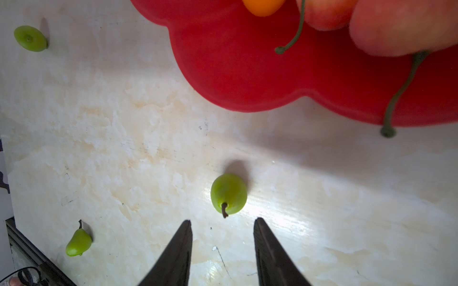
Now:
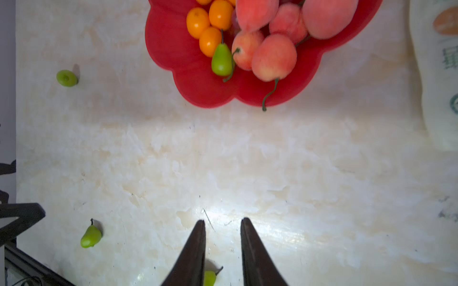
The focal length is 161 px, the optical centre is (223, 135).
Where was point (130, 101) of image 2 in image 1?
[114, 78]
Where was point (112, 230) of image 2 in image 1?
[103, 238]
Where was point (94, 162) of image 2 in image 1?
[77, 155]
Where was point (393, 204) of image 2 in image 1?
out of view
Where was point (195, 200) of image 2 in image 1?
[205, 232]
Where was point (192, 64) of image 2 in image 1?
[208, 15]
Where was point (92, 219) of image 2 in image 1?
[81, 220]
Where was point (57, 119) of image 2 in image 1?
[32, 94]
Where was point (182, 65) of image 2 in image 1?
[188, 15]
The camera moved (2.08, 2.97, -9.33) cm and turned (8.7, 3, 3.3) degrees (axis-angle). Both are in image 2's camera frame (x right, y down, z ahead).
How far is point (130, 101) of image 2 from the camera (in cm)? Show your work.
In image 1: (114, 78)
Lens distortion: small
Corrected for the turn = (114, 78) rotated by (-8.7, -3, -3.3) degrees = (103, 109)
Parallax in x = 103 - 130 = -27 px
Pixels from centre = 103 - 223 = -120 px
Depth = (focal length * move right - pixels from centre * move ahead) / parallax = (161 * 2.08 - (-120) * (-9.33)) / (-27) = (334.88 - 1119.6) / (-27) = -784.72 / (-27) = 29.1 cm
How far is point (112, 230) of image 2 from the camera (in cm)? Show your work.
In image 1: (103, 238)
Lens distortion: small, but non-square pixels can throw off triangulation
Depth ≈ 31.5 cm
